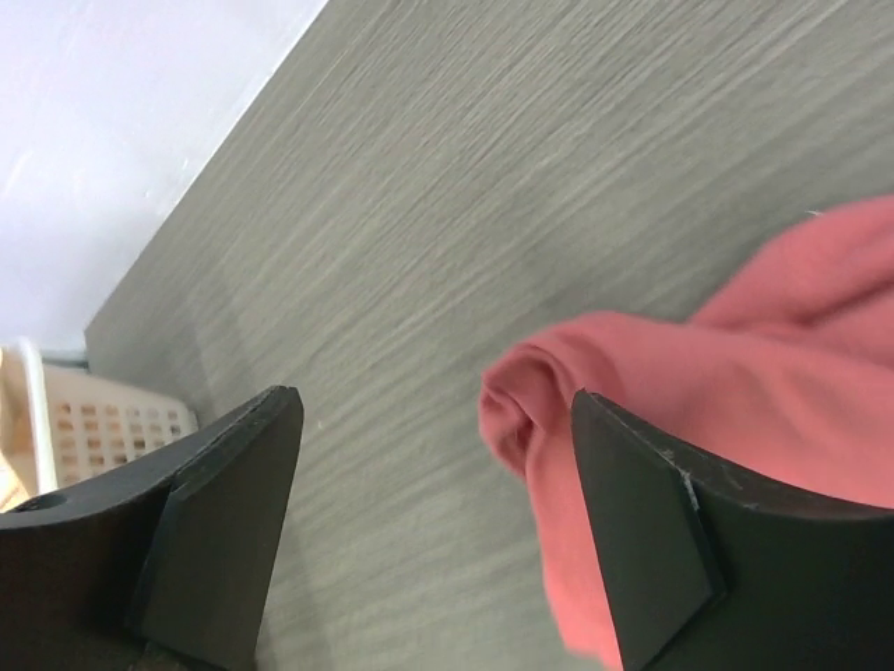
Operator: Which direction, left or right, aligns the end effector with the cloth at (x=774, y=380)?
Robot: Right
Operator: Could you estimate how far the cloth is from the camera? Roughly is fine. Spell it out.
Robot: One hundred sixty-seven millimetres
